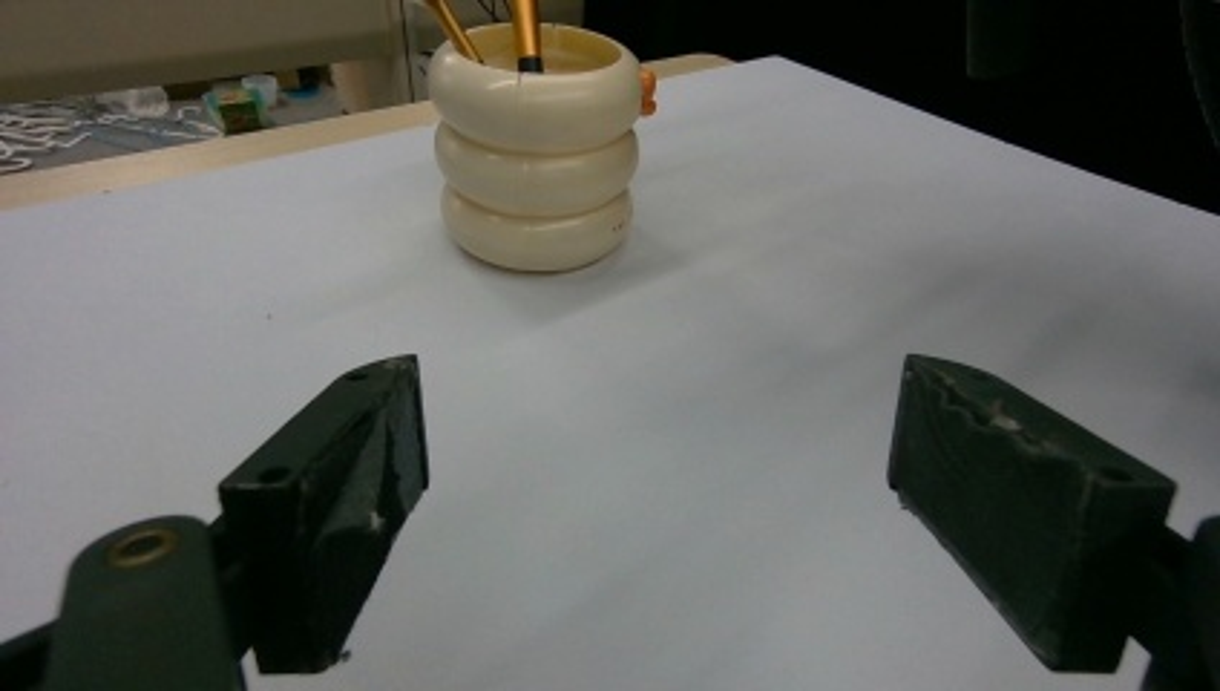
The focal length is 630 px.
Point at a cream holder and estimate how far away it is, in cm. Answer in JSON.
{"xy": [536, 136], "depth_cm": 27.0}
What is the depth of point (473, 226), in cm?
31.1
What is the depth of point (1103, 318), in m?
0.335
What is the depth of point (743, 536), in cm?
21.7
